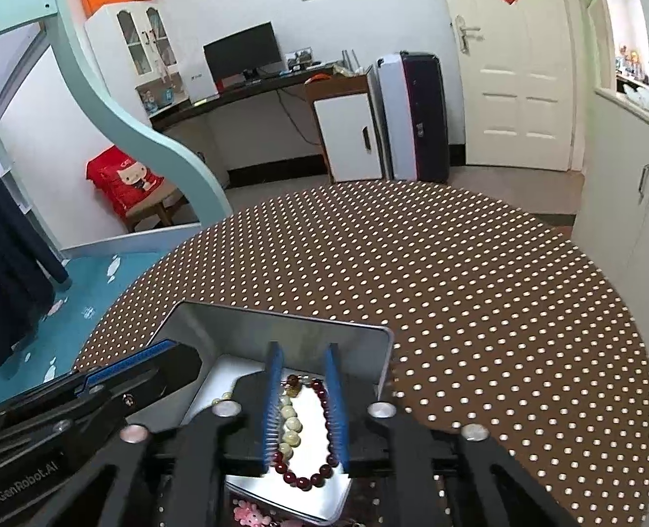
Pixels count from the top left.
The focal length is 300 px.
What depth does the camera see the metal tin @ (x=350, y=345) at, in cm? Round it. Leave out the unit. 16
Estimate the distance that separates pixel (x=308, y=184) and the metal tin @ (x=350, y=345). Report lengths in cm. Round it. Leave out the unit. 207
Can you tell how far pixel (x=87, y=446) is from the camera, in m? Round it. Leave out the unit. 0.06
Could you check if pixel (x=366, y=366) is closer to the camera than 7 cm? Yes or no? no
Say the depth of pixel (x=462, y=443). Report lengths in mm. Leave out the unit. 64
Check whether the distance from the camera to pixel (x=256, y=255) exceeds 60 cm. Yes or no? no
